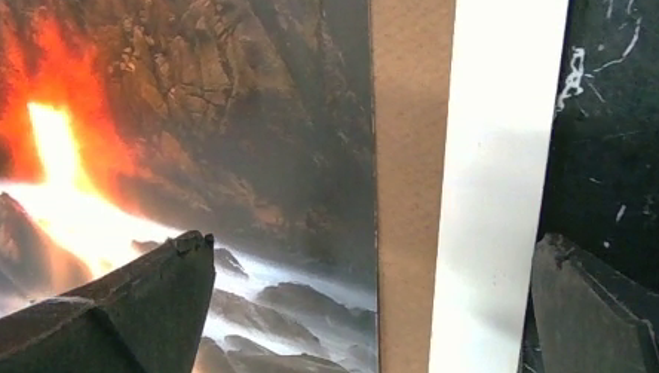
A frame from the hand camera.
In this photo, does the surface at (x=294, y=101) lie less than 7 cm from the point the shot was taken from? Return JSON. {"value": false}
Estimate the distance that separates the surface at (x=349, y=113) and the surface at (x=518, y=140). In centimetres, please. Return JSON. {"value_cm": 4.6}
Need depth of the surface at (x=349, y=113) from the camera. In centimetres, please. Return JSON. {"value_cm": 16.6}
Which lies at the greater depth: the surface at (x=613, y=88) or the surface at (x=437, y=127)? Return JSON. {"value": "surface at (x=437, y=127)"}
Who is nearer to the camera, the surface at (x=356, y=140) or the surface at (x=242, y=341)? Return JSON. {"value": "surface at (x=356, y=140)"}
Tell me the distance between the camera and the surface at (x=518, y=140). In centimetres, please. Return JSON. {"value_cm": 14.0}
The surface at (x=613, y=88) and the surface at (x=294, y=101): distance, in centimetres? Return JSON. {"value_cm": 8.4}
